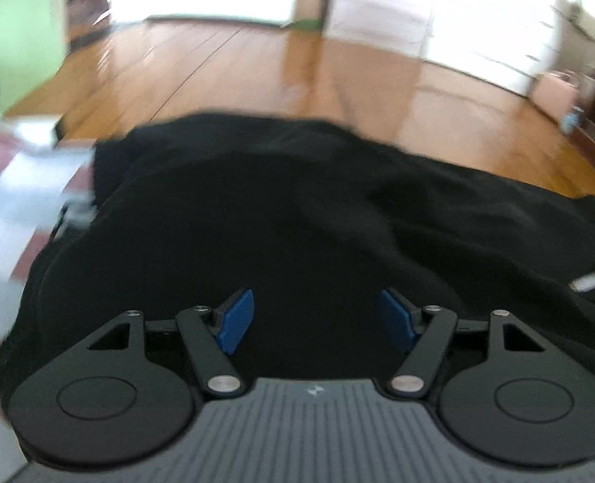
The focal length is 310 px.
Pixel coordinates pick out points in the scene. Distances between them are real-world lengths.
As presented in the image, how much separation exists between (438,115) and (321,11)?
0.84 metres

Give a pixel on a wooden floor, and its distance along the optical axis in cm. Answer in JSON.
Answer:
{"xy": [293, 75], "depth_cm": 70.9}

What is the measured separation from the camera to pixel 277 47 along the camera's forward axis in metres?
0.90

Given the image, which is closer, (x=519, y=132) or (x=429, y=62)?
(x=519, y=132)

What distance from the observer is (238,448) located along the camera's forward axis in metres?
0.05

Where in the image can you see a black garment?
(310,222)

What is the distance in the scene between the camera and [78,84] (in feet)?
1.98

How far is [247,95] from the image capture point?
1.940 ft

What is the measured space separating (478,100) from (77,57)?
149.8cm

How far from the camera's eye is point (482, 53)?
43.04 inches

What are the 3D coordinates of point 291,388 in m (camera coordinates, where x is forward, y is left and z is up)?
(0.063, 0.002, -0.032)

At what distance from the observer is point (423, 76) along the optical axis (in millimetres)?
944

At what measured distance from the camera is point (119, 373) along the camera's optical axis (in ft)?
0.20

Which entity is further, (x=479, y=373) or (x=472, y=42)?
(x=472, y=42)

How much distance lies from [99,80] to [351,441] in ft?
2.98

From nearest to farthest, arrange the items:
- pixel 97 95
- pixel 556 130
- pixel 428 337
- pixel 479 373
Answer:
1. pixel 479 373
2. pixel 428 337
3. pixel 97 95
4. pixel 556 130

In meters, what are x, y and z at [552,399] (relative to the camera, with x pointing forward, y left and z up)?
(0.044, -0.054, -0.036)

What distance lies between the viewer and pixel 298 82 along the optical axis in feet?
2.24

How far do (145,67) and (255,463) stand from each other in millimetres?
917
